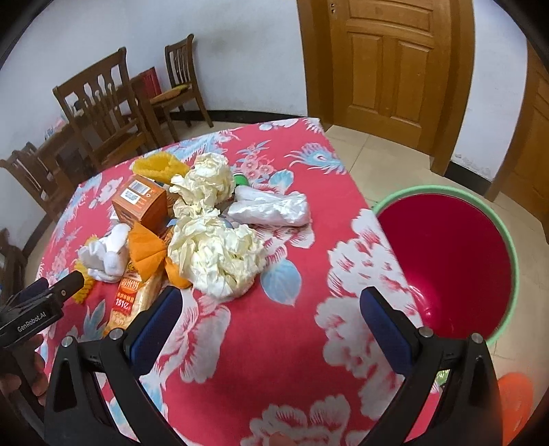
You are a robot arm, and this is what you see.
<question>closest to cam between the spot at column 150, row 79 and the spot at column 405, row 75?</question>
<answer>The spot at column 405, row 75</answer>
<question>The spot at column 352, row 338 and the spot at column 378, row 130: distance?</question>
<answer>1.514 m</answer>
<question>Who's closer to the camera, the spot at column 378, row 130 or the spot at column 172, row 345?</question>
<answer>The spot at column 172, row 345</answer>
